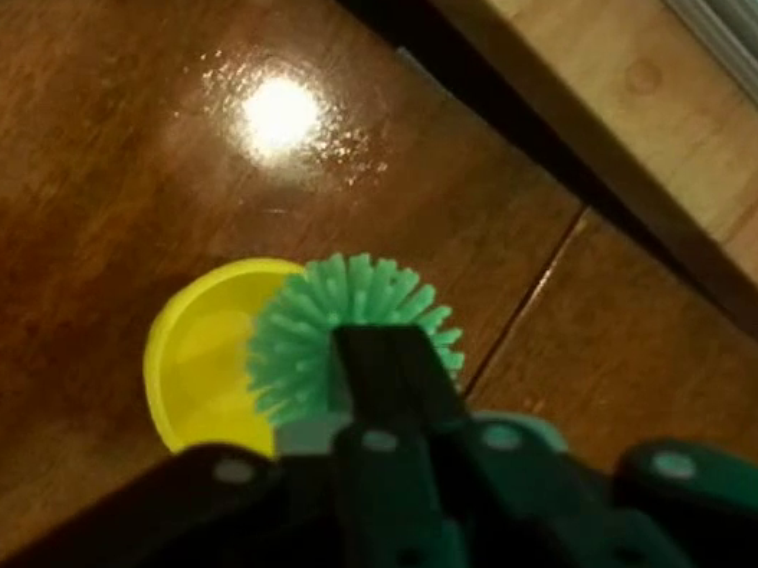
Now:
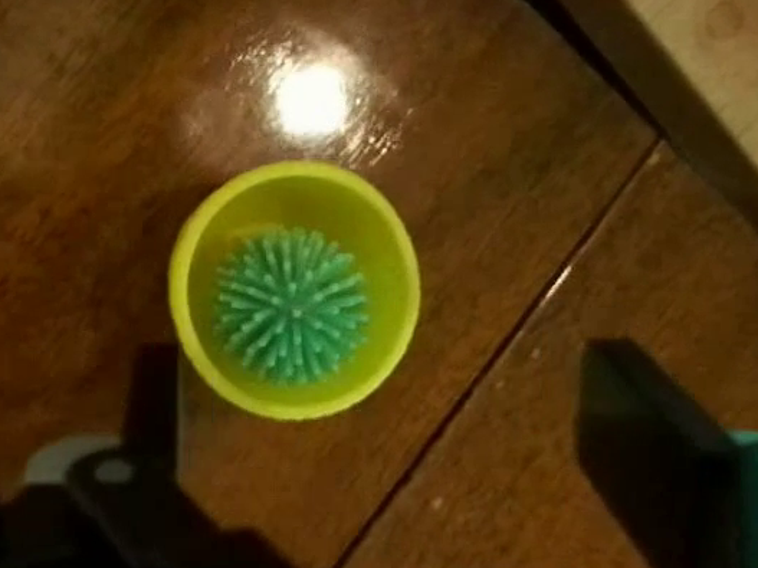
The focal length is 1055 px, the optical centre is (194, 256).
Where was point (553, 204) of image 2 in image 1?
[492, 275]
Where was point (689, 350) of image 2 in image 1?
[628, 394]
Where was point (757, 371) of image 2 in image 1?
[691, 407]
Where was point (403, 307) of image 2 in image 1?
hidden
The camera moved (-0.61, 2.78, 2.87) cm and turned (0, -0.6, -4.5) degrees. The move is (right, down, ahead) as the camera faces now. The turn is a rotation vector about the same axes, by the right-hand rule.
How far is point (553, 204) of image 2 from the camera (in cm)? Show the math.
Same point in image 1: (492, 275)
Lens distortion: small
Without the rotation = (492, 275) rotated by (0, 0.6, 4.5) degrees = (502, 299)
Disparity in y = 299 - 204 = 95 px
Pixels from centre = 299 - 256 = 43 px
Depth = (focal length × move down - pixels from centre × move ahead) / disparity = (1055 × 2.78 - 43 × 2.87) / 95 = (2932.9 - 123.41) / 95 = 2809.49 / 95 = 29.6 cm
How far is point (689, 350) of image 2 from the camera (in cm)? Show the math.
Same point in image 1: (628, 394)
Lens distortion: small
Without the rotation = (628, 394) rotated by (0, 0.6, 4.5) degrees = (629, 429)
Disparity in y = 429 - 350 = 79 px
Pixels from centre = 429 - 256 = 173 px
Depth = (focal length × move down - pixels from centre × move ahead) / disparity = (1055 × 2.78 - 173 × 2.87) / 79 = (2932.9 - 496.51) / 79 = 2436.39 / 79 = 30.8 cm
